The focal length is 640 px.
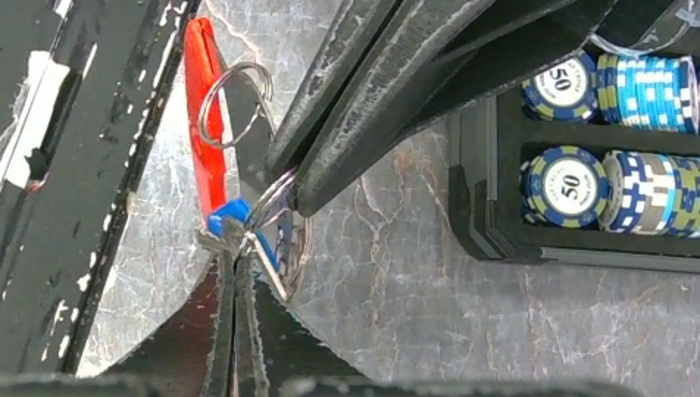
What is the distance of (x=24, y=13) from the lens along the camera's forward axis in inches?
12.52

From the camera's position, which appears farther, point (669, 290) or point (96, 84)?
point (669, 290)

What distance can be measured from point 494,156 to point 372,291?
9.6 cm

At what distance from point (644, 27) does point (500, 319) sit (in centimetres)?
23.9

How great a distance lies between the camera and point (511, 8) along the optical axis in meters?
0.128

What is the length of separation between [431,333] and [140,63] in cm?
21.5

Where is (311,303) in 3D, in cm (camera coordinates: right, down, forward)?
(-2.2, 5.6, 34.0)

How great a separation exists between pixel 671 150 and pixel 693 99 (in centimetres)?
3.3

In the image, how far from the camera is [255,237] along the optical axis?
133 mm

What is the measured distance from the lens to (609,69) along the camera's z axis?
336 millimetres

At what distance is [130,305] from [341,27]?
0.246 metres

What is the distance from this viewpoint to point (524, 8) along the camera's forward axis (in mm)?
128

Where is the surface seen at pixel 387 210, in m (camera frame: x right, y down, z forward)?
(0.019, 0.007, 0.358)

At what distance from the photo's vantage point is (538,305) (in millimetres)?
373

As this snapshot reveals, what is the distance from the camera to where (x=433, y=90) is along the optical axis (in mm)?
141

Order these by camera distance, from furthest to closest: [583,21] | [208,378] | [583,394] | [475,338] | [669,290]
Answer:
[669,290] → [475,338] → [583,21] → [208,378] → [583,394]

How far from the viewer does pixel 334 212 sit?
350mm

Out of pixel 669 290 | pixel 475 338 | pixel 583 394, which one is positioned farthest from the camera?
pixel 669 290

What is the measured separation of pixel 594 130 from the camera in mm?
331

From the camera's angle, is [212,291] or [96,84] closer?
[212,291]

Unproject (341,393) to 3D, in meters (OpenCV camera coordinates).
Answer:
(-0.001, 0.010, 0.034)

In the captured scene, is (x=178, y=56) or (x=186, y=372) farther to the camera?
(x=178, y=56)

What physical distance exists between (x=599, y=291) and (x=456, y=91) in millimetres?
271
